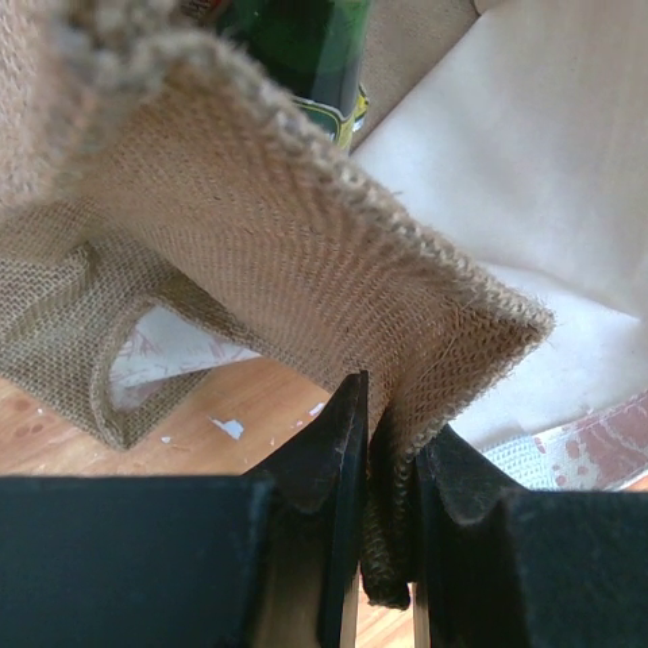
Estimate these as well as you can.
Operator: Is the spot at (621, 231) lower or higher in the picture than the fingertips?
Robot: The spot at (621, 231) is higher in the picture.
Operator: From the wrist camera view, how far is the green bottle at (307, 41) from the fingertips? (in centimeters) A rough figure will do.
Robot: The straight-line distance between the gripper tips and the green bottle at (307, 41) is 10 cm.
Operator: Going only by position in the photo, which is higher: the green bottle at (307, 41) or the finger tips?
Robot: The green bottle at (307, 41) is higher in the photo.
